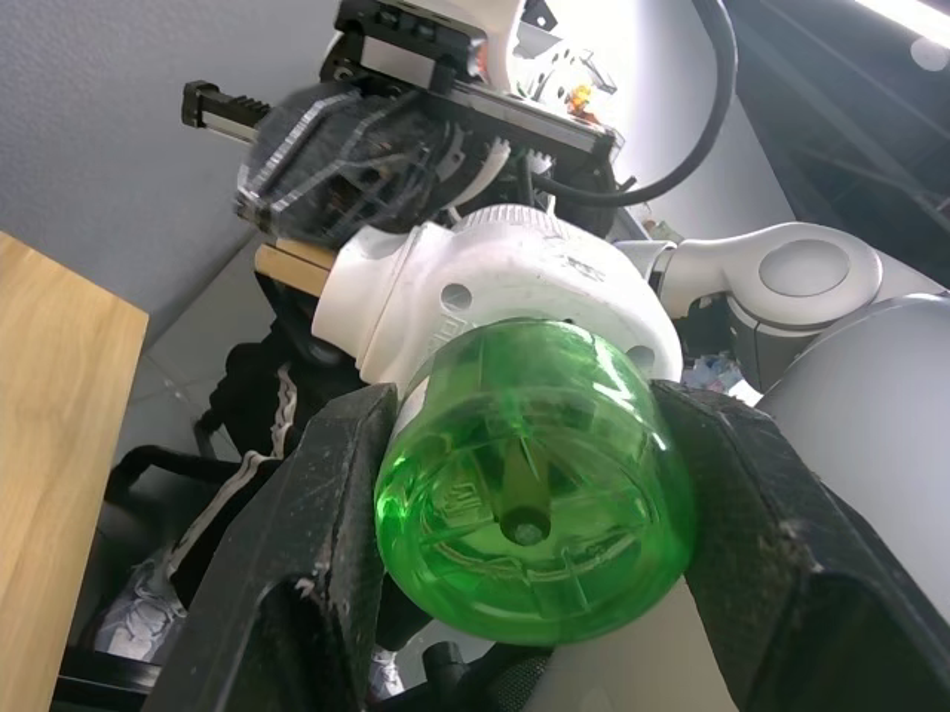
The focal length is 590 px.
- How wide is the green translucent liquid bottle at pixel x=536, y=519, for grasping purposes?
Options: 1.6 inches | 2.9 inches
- 1.6 inches
